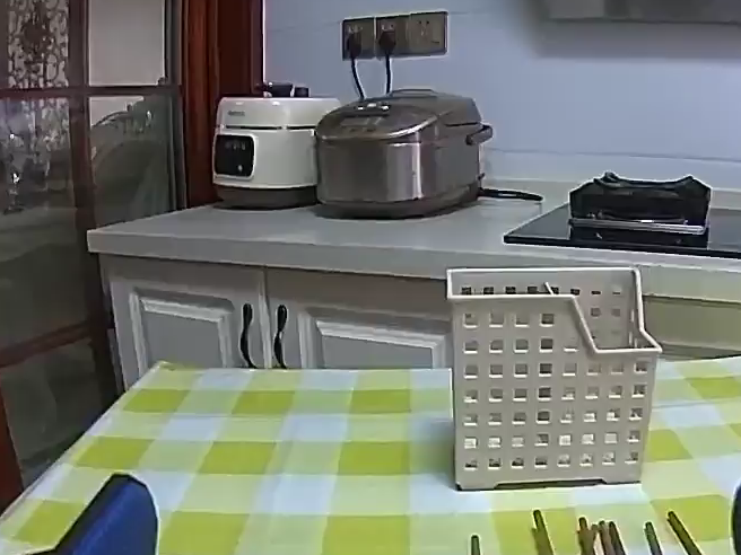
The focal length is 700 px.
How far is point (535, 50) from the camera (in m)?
1.39
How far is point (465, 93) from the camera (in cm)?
146.5
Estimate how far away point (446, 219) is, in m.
1.17
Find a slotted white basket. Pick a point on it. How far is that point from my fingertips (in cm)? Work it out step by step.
Where the fingertips would meet: pixel (445, 466), depth ≈ 13.1 cm
Slotted white basket: pixel (558, 353), depth ≈ 46.6 cm
Ahead = object depth − fingertip depth = 46.6 − 13.1 = 33.5 cm
Right of the fingertips ≈ 7.6 cm
Down from the fingertips ≈ 1.2 cm
Distance = √(ahead² + right² + down²) = √(33.5² + 7.6² + 1.2²) = 34.4 cm
